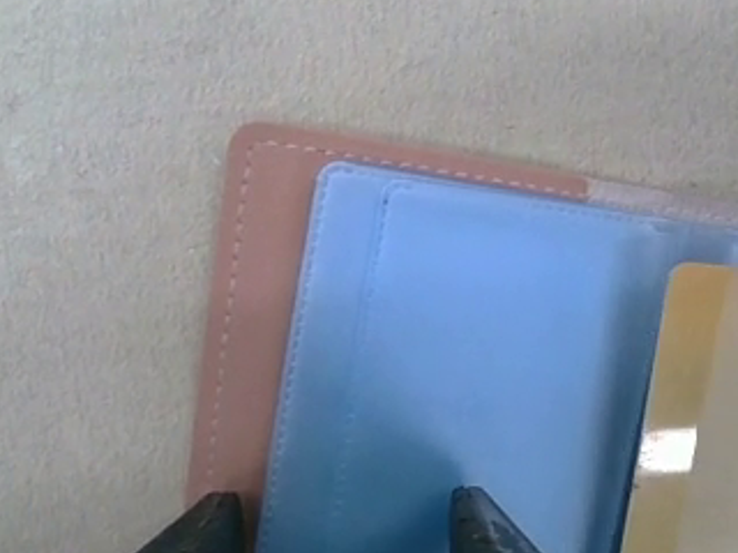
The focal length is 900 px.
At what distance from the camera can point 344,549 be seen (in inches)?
5.96

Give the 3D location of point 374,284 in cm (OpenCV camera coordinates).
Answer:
(0.1, 0.2, 14.8)

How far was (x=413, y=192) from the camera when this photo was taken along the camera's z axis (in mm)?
147

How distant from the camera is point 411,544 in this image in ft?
0.500

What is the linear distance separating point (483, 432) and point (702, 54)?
0.074 meters

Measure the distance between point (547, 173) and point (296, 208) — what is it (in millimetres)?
43

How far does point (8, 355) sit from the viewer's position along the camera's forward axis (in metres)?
0.145

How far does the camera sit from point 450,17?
5.84 inches

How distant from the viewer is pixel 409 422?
5.90 inches

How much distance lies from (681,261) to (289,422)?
0.230ft

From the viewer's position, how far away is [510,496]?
15.3 centimetres

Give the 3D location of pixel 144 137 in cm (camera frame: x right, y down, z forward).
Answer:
(-3.5, -2.2, 14.4)

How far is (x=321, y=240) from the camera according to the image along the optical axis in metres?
0.147

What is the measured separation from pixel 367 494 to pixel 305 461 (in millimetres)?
12

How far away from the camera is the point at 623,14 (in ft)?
0.499

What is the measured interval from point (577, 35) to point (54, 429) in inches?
4.25

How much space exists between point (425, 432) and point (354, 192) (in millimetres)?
42

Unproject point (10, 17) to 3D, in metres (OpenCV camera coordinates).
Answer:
(-0.054, -0.039, 0.140)
